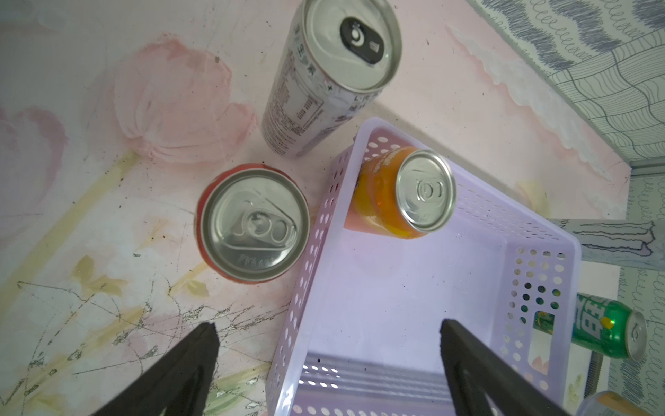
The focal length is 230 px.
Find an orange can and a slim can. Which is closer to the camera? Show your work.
Orange can: at (405, 194), depth ≈ 15.7 cm
Slim can: at (253, 213), depth ≈ 12.2 cm
Compare the depths: 12.2 < 15.7
Closer to the camera: slim can
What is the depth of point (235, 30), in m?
0.231
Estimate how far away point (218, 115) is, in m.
0.222
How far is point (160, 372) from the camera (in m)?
0.068
